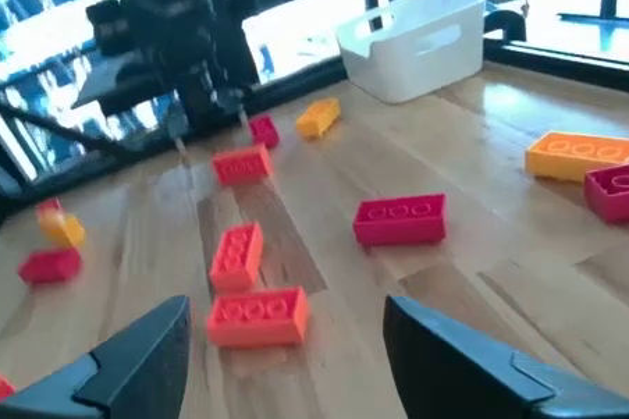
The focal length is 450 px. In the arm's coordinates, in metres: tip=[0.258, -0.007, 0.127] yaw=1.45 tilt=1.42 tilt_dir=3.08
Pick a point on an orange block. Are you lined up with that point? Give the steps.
Orange block: at (567, 153)
Spot straight below the gripper: below the picture
Gap right in the picture: about 0.192 m
Gap up in the picture: about 0.232 m
Picture right, in the arm's axes = (cos(yaw), sin(yaw)) = (cos(1.45), sin(1.45)) = (0.121, 0.993)
Picture up, in the arm's axes = (-sin(yaw), cos(yaw)) = (-0.993, 0.121)
Move = gap right * picture right + gap up * picture up = 0.192 * (0.121, 0.993) + 0.232 * (-0.993, 0.121) = (-0.207, 0.219) m
New position = tip + move = (0.258, -0.007) + (-0.207, 0.219) = (0.051, 0.212) m
Length of the move = sqrt((-0.207)^2 + 0.219^2) = 0.301 m
Lined up (within 0.02 m)? 0.301 >= 0.02, so no
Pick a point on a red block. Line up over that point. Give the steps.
Red block: at (402, 220)
Spot straight below the gripper: below the picture
Gap right in the picture: about 0.064 m
Gap up in the picture: about 0.204 m
Picture right, in the arm's axes = (cos(yaw), sin(yaw)) = (cos(1.45), sin(1.45)) = (0.121, 0.993)
Picture up, in the arm's axes = (-sin(yaw), cos(yaw)) = (-0.993, 0.121)
Move = gap right * picture right + gap up * picture up = 0.064 * (0.121, 0.993) + 0.204 * (-0.993, 0.121) = (-0.195, 0.088) m
New position = tip + move = (0.258, -0.007) + (-0.195, 0.088) = (0.063, 0.081) m
Length of the move = sqrt((-0.195)^2 + 0.088^2) = 0.214 m
Lined up already (within 0.02 m)? 0.214 >= 0.02, so no
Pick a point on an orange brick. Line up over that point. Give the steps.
Orange brick: at (258, 319)
Spot straight below the gripper: below the picture
Gap right in the picture: about -0.049 m
Gap up in the picture: about 0.148 m
Picture right, in the arm's axes = (cos(yaw), sin(yaw)) = (cos(1.45), sin(1.45)) = (0.121, 0.993)
Picture up, in the arm's axes = (-sin(yaw), cos(yaw)) = (-0.993, 0.121)
Move = gap right * picture right + gap up * picture up = -0.049 * (0.121, 0.993) + 0.148 * (-0.993, 0.121) = (-0.153, -0.031) m
New position = tip + move = (0.258, -0.007) + (-0.153, -0.031) = (0.105, -0.038) m
Length of the move = sqrt((-0.153)^2 + (-0.031)^2) = 0.156 m
Lined up already (within 0.02 m)? 0.156 >= 0.02, so no
